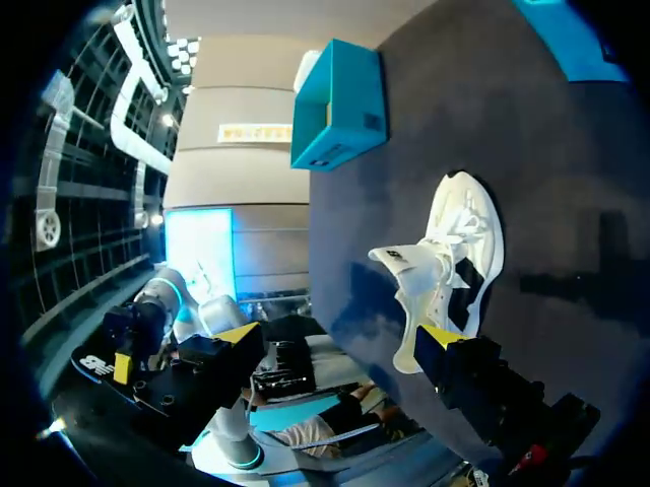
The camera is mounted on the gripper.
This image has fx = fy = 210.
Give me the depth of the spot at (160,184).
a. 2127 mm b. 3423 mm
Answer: b.
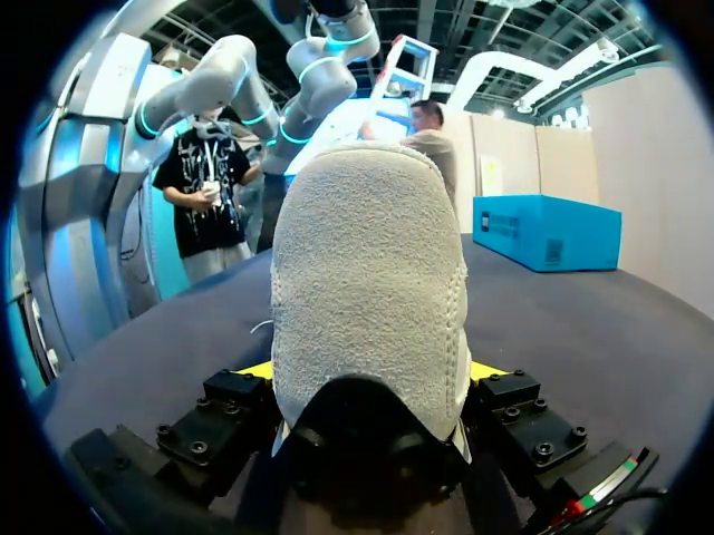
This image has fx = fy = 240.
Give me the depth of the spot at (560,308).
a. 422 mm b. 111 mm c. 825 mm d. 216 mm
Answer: d.
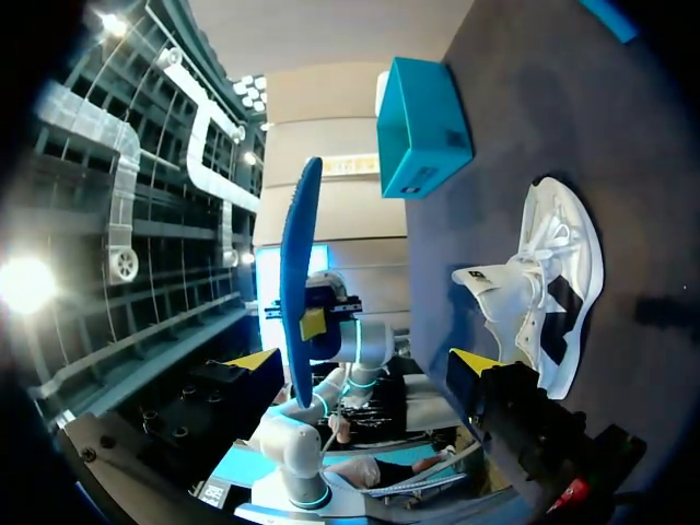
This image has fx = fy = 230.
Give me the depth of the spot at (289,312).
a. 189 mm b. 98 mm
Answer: a.
